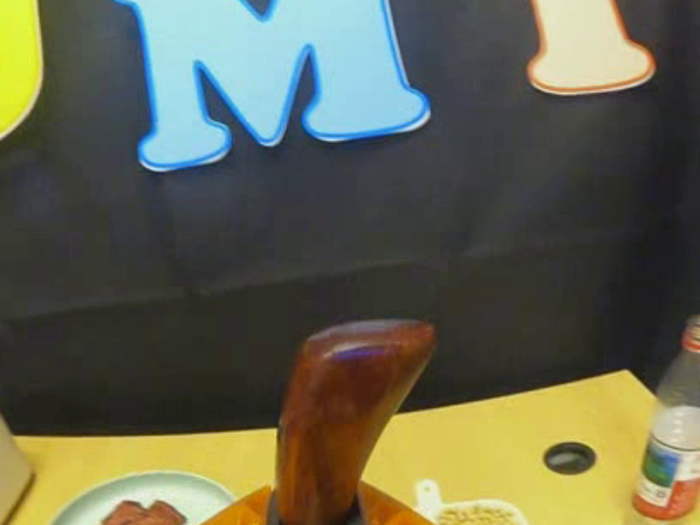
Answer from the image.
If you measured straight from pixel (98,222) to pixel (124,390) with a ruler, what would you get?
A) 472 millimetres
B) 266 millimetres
B) 266 millimetres
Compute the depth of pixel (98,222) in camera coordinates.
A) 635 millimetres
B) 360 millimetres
A) 635 millimetres
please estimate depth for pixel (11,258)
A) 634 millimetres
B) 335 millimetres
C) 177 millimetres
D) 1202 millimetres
A) 634 millimetres
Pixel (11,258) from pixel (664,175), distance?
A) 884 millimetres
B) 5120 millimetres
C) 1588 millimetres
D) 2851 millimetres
A) 884 millimetres
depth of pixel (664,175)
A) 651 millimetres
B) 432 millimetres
A) 651 millimetres
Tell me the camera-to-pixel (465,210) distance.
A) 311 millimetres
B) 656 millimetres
B) 656 millimetres
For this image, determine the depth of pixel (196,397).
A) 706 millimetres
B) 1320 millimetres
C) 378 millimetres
A) 706 millimetres
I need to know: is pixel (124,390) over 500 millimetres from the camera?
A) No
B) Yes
B) Yes
